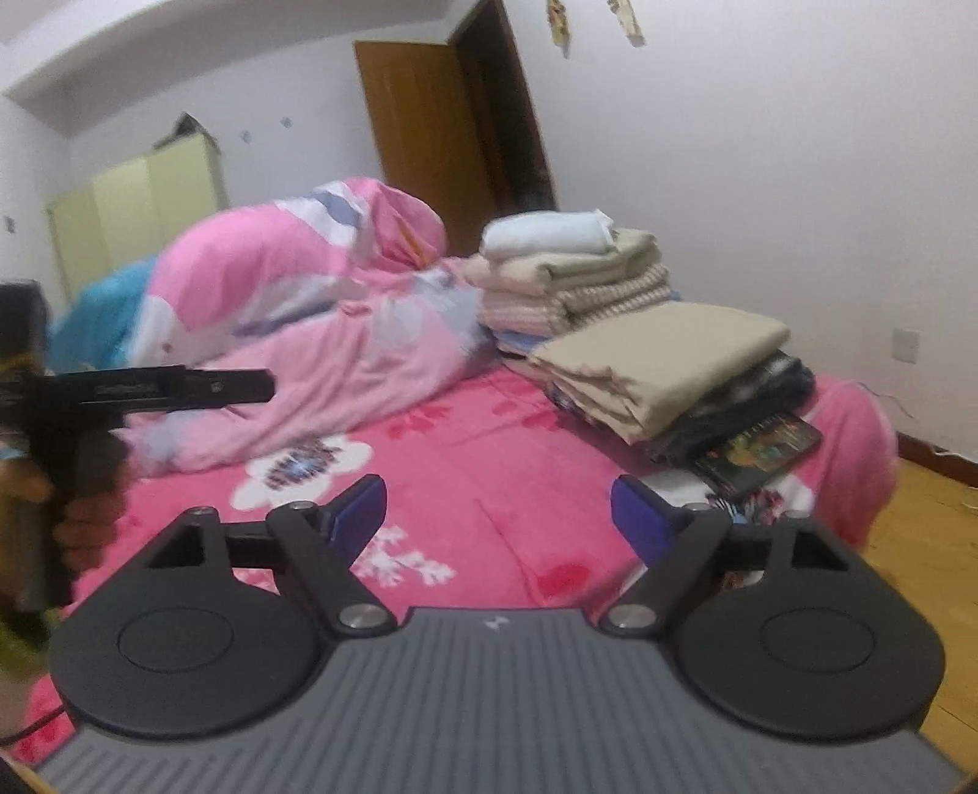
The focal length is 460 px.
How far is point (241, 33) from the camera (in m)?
1.933
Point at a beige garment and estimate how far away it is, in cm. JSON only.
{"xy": [541, 274], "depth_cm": 58.2}
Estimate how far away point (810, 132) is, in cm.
88.4
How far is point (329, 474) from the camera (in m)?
0.627
